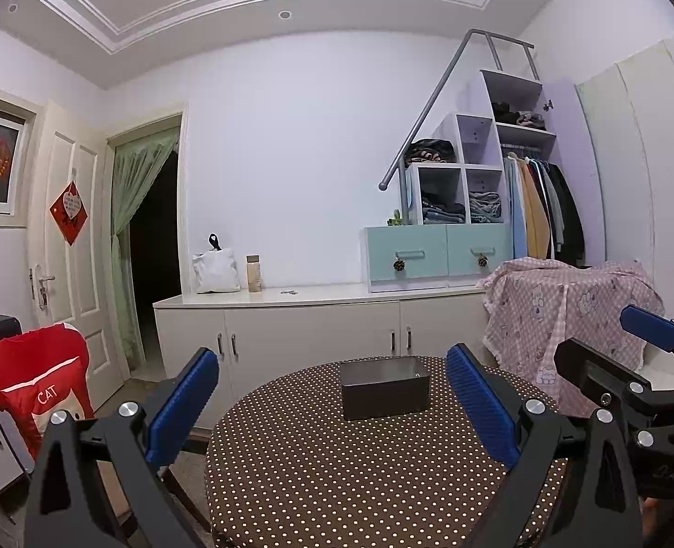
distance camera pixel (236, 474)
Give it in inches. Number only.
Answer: 11
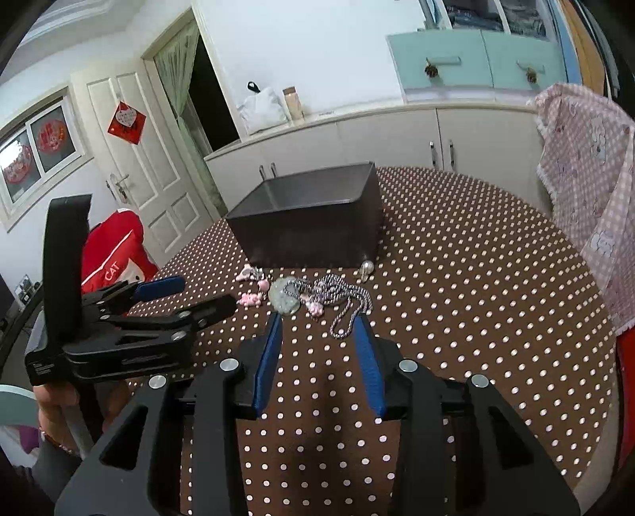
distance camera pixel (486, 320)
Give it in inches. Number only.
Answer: 5
